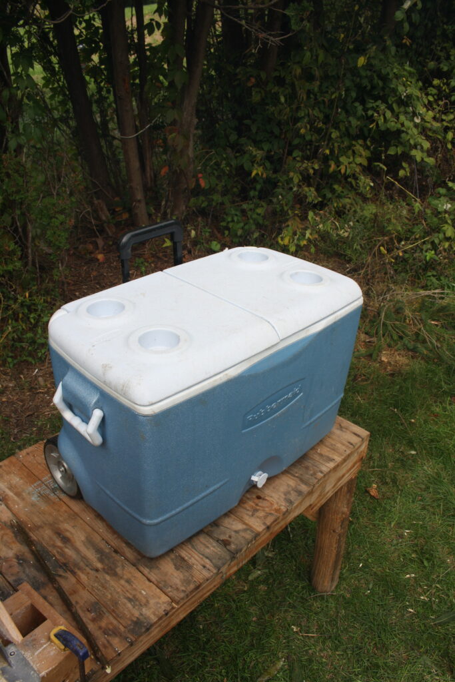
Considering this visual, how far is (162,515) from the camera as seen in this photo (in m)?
1.13

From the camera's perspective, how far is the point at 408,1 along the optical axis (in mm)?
3443

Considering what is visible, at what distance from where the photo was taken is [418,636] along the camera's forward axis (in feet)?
5.99

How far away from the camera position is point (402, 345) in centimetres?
307

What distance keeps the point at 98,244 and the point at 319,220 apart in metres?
1.43

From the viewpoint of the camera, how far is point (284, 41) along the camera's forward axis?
3.63 metres

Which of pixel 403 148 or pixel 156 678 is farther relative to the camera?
pixel 403 148

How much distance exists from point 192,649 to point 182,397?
3.86ft

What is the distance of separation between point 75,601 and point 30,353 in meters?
1.77

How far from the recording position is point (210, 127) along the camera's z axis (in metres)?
3.78

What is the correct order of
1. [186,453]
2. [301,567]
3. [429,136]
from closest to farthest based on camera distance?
[186,453], [301,567], [429,136]

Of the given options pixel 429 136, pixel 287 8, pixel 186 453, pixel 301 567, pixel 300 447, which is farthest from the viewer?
pixel 429 136

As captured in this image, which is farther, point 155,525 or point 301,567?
point 301,567

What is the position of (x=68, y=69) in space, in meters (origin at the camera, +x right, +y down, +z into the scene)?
(-0.88, -1.51, 3.07)

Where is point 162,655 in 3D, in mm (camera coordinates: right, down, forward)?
(-198, 956, 1678)

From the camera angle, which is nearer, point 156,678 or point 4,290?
point 156,678

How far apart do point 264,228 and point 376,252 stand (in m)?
0.76

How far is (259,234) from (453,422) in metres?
1.76

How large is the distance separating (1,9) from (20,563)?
2.31m

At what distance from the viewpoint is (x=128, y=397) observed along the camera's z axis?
982mm

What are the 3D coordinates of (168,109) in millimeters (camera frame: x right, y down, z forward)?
(-329, -1284, 3064)

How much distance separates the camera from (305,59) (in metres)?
3.33

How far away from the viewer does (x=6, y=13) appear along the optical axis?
2379 millimetres
